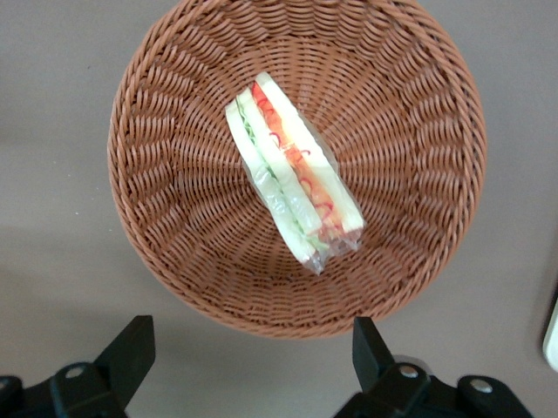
Operator: I want to know how far the sandwich @ column 292, row 178 is from the camera.
A) 0.217 metres B) 0.472 metres
Robot: A)
Operator: I want to know how far the basket @ column 175, row 104 is from the camera.
A) 0.286 metres B) 0.063 metres C) 0.172 metres D) 0.104 metres
Robot: A)
Operator: I want to know how far the spot at pixel column 108, row 57 is from the camera.
A) 0.296 metres B) 0.187 metres C) 0.074 metres D) 0.118 metres
Robot: A)
